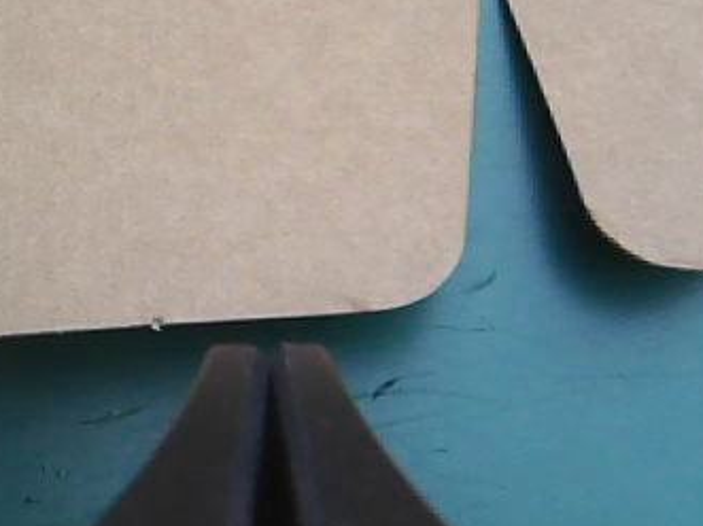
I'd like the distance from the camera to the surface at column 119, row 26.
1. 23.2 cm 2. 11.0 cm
1. 23.2 cm
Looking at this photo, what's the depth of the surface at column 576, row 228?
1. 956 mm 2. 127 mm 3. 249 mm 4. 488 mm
3. 249 mm
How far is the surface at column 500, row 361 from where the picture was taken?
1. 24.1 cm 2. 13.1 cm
1. 24.1 cm
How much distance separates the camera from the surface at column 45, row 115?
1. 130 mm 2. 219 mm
2. 219 mm
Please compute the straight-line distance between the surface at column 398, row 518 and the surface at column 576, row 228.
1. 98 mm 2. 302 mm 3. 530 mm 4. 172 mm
4. 172 mm
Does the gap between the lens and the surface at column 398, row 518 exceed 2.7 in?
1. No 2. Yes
2. Yes
